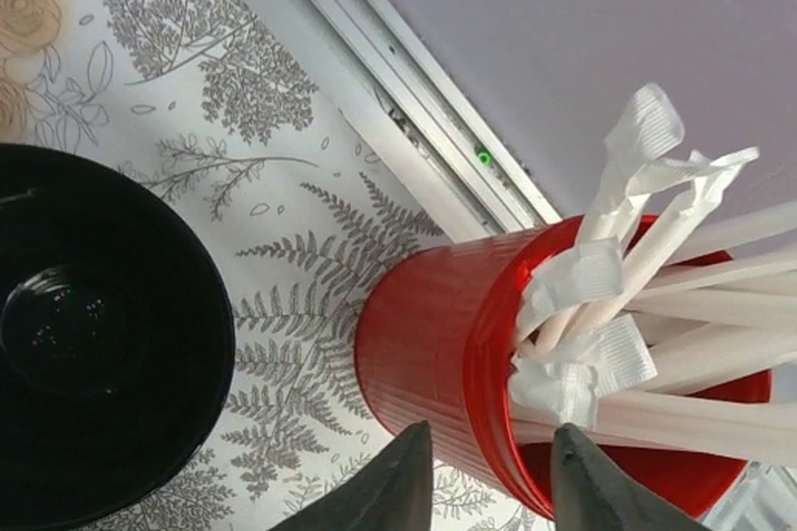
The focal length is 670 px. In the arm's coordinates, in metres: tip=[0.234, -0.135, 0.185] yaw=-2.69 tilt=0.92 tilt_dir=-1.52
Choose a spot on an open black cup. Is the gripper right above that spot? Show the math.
Open black cup: pixel (19, 334)
Spot straight below the gripper: (318, 377)
Error right in the image ≈ -0.110 m
Error up in the image ≈ 0.023 m
Image right, in the arm's axes = (cos(yaw), sin(yaw)) = (cos(-2.69), sin(-2.69)) = (-0.900, -0.436)
Image up, in the arm's axes = (-sin(yaw), cos(yaw)) = (0.436, -0.900)
Move = error right × image right + error up × image up = -0.110 × (-0.900, -0.436) + 0.023 × (0.436, -0.900) = (0.109, 0.027) m
New position = tip + move = (0.234, -0.135) + (0.109, 0.027) = (0.343, -0.108) m
Length of the move = √(0.109² + 0.027²) = 0.112 m
Lined up (within 0.02 m)? 0.112 ≥ 0.02, so no
